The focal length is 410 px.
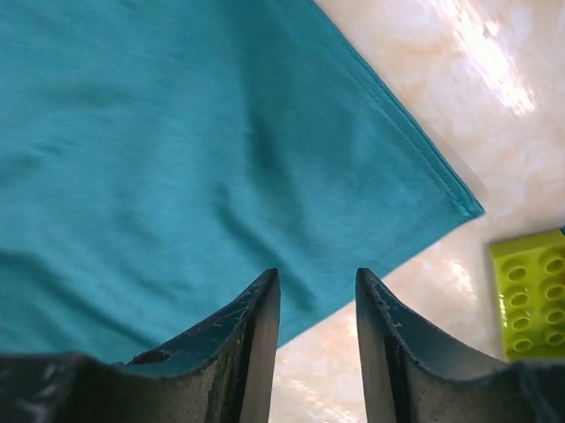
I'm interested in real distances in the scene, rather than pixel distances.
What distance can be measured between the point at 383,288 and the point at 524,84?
0.096 m

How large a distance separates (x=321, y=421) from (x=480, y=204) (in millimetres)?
186

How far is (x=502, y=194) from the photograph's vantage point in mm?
167

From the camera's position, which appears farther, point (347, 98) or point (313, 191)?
point (313, 191)

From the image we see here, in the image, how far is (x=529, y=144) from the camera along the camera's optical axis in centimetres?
15.4

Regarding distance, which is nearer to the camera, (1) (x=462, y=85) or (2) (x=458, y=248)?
(1) (x=462, y=85)

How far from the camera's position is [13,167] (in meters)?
0.192

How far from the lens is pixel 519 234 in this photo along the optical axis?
17.7 cm

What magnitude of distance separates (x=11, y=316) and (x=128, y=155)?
13.7 cm

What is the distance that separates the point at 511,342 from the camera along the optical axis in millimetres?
197

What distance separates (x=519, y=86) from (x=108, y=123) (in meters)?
0.161

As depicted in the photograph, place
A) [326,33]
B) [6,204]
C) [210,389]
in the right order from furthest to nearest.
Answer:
[6,204] > [326,33] > [210,389]

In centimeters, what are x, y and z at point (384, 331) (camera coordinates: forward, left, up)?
(8.5, -2.2, -2.6)

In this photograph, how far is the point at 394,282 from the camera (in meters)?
0.200

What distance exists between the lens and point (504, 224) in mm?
175

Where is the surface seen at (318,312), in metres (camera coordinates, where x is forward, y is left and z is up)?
(0.216, -0.019, -0.054)

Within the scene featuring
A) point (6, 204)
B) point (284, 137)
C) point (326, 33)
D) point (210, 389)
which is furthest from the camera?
point (6, 204)

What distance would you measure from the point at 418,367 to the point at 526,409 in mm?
32

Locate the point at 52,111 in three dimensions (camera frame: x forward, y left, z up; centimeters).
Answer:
(17.5, 9.1, 4.0)

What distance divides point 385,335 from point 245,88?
0.364ft

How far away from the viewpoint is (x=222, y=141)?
17.2 cm

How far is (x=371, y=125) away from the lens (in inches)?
6.26

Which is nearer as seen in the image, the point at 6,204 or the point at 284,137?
the point at 284,137
